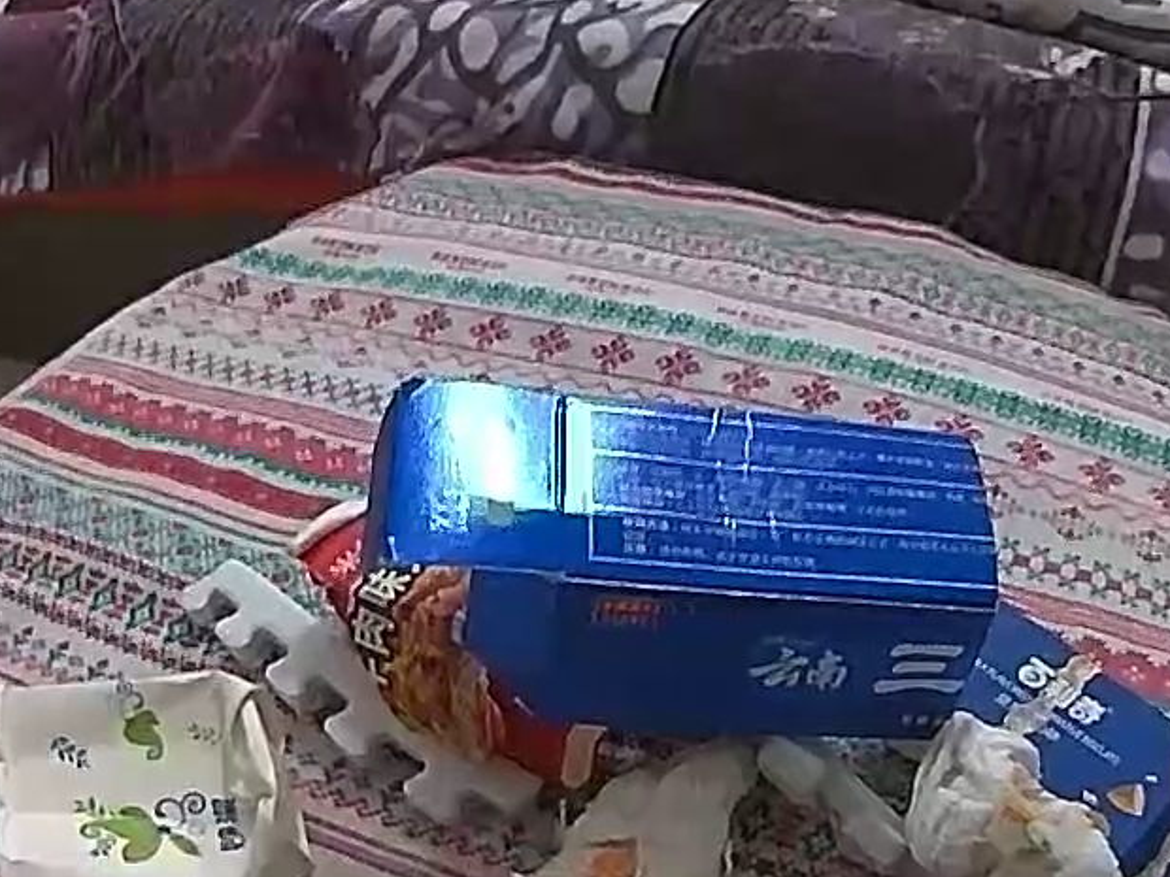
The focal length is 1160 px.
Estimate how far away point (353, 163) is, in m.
0.68
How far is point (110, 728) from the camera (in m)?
0.27
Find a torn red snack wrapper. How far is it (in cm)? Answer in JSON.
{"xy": [399, 612], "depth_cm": 29.5}
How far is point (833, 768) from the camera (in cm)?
28.8
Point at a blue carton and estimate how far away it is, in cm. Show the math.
Pixel: (672, 570)
Edge pixels: (368, 538), (997, 603)
Size in the image = √((997 − 368)² + (603 − 538)²) = 632 px
Real size ≈ 14.7 cm
Depth = focal length × real size / size in the image = 1160 × 14.7 / 632 = 27.0 cm
